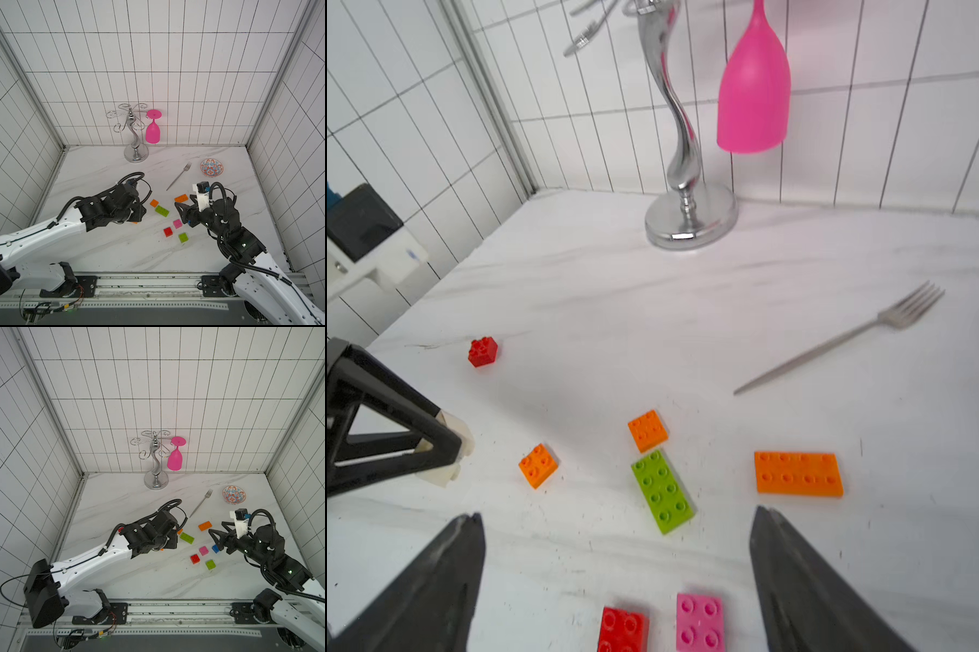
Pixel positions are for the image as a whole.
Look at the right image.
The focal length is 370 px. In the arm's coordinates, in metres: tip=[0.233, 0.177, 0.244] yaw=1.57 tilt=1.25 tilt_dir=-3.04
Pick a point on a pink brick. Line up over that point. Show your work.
Pink brick: pixel (698, 623)
Going straight down, the gripper lands at: (710, 646)
Gap right in the image ≈ -0.005 m
Gap up in the image ≈ 0.010 m
Image right, in the arm's axes = (cos(yaw), sin(yaw)) = (cos(1.57), sin(1.57)) = (0.001, 1.000)
Image up, in the arm's axes = (-sin(yaw), cos(yaw)) = (-1.000, 0.001)
Move = gap right · image right + gap up · image up = -0.005 · (0.001, 1.000) + 0.010 · (-1.000, 0.001) = (-0.010, -0.005) m
Target = tip + move = (0.233, 0.177) + (-0.010, -0.005) = (0.223, 0.172) m
Length of the move = √((-0.010)² + (-0.005)²) = 0.011 m
Lined up already (within 0.02 m)? 0.011 < 0.02, so yes
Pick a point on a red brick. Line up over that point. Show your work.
Red brick: pixel (623, 630)
Going straight down, the gripper lands at: (710, 646)
Gap right in the image ≈ -0.060 m
Gap up in the image ≈ 0.008 m
Image right, in the arm's axes = (cos(yaw), sin(yaw)) = (cos(1.57), sin(1.57)) = (0.001, 1.000)
Image up, in the arm's axes = (-sin(yaw), cos(yaw)) = (-1.000, 0.001)
Move = gap right · image right + gap up · image up = -0.060 · (0.001, 1.000) + 0.008 · (-1.000, 0.001) = (-0.008, -0.060) m
Target = tip + move = (0.233, 0.177) + (-0.008, -0.060) = (0.225, 0.117) m
Length of the move = √((-0.008)² + (-0.060)²) = 0.061 m
Lined up already (within 0.02 m)? 0.061 ≥ 0.02, so no
